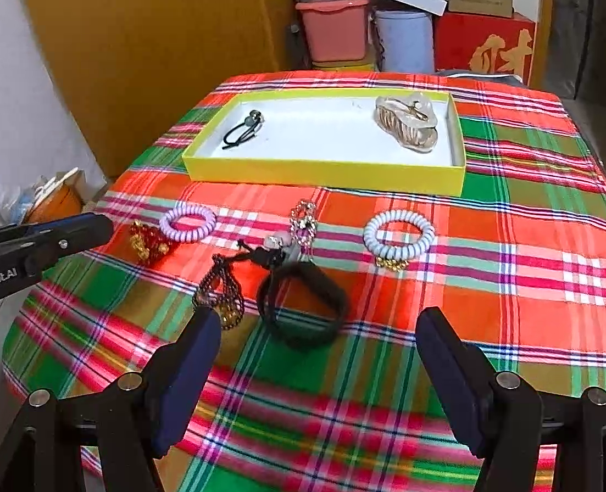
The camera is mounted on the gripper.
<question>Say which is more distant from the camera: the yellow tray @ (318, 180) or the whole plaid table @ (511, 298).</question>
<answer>the yellow tray</answer>
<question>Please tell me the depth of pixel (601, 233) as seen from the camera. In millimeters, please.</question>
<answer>Looks like 217 mm.</answer>
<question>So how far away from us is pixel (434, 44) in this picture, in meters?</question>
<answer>0.945 m or so.</answer>
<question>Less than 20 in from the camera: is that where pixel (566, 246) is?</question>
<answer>yes</answer>
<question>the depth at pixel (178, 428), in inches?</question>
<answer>2.9 in.</answer>
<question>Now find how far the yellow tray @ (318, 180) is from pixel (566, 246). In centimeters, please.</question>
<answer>About 23.1 cm, straight-line.</answer>
